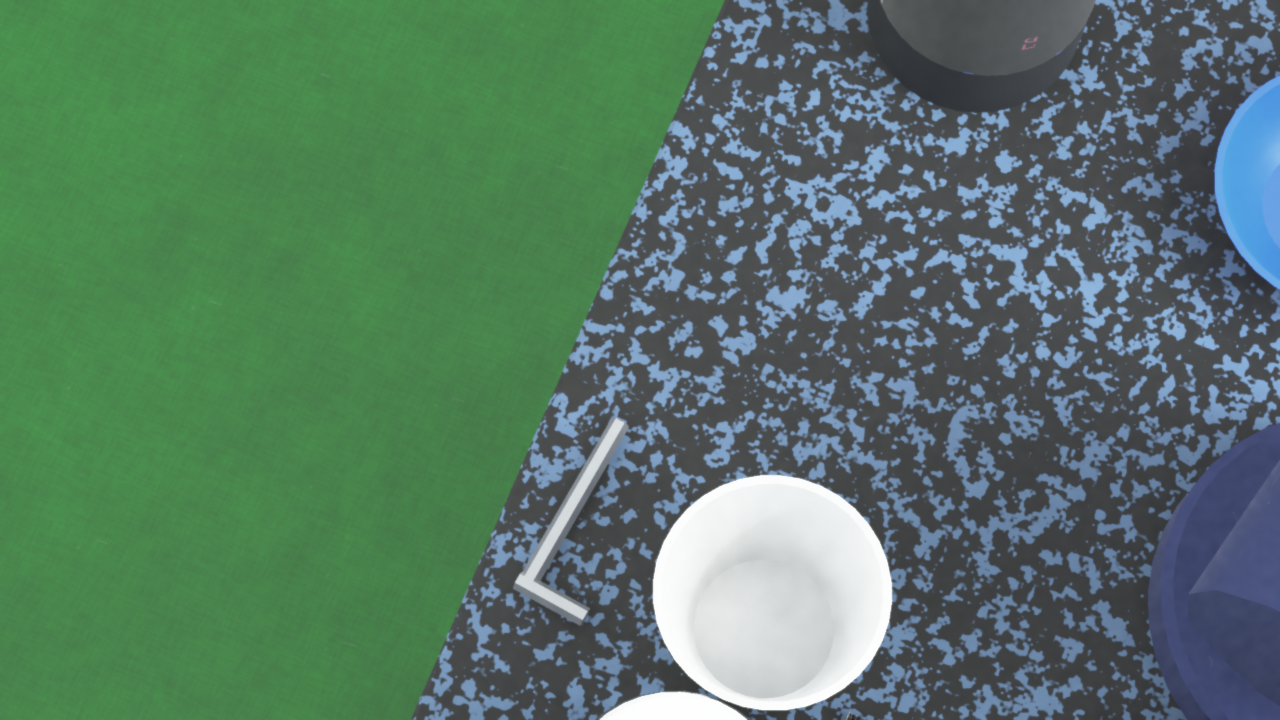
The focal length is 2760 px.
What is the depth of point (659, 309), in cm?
109.1
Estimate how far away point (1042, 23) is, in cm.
103.1
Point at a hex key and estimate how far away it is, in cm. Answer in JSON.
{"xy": [564, 524], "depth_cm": 106.0}
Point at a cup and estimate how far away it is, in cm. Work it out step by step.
Position in the image: (772, 592)
Edge pixels: (653, 593), (891, 593)
Span in pixels = 891 − 653 = 238 px
Actual span ≈ 8.5 cm
Depth = focal length × actual span / span in pixels = 2760 × 8.5 / 238 = 98.6 cm
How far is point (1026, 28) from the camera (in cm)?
103.2
